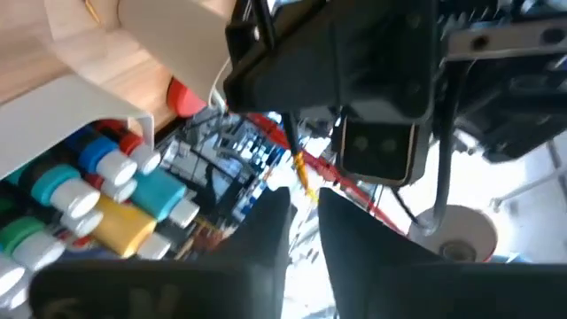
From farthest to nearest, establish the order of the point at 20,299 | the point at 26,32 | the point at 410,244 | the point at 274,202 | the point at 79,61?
the point at 79,61, the point at 20,299, the point at 26,32, the point at 274,202, the point at 410,244

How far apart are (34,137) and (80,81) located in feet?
0.241

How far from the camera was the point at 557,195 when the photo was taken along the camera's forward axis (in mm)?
2576

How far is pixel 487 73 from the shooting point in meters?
0.127

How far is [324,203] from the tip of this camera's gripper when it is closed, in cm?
1.9

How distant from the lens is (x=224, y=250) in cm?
6.2

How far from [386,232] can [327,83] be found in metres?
0.055

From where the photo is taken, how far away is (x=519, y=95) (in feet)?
0.401

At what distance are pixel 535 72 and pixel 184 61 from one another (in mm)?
251

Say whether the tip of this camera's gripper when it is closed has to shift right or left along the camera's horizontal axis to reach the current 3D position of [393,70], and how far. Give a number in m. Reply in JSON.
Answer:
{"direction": "right", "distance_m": 0.036}

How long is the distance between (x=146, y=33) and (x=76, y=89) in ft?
0.269

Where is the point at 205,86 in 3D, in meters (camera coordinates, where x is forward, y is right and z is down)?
(0.265, -0.070, -0.069)

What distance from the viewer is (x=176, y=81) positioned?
44.5 centimetres

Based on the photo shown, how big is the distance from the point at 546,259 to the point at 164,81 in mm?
3428

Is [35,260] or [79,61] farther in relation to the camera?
[79,61]

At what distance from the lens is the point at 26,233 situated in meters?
0.229

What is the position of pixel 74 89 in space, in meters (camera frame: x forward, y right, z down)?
(0.259, -0.188, -0.066)

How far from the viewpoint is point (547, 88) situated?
115 mm

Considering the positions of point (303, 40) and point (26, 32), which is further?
point (26, 32)

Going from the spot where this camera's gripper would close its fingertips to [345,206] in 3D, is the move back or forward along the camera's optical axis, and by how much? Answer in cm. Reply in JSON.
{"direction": "back", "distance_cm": 2.2}

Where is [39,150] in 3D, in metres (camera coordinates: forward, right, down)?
(0.219, -0.187, -0.008)

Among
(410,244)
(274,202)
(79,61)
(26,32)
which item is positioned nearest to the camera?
(410,244)

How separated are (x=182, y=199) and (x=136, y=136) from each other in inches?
3.37

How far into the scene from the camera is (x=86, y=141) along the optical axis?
9.86 inches

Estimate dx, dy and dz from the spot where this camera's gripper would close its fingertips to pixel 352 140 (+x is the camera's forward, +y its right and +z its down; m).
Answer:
(0.067, 0.033, -0.031)

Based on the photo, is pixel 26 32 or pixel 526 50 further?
pixel 26 32

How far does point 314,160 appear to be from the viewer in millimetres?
505
